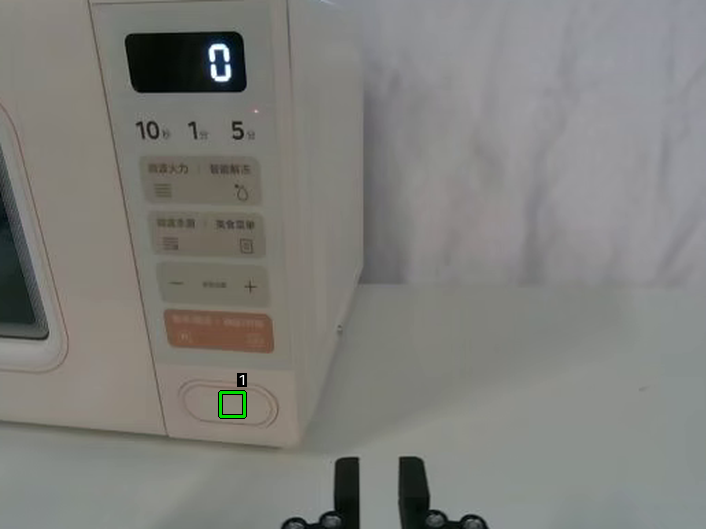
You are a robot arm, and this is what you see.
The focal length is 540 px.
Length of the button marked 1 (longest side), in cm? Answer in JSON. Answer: {"value_cm": 5.7}
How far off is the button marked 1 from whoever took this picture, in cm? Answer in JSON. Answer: {"value_cm": 31.2}
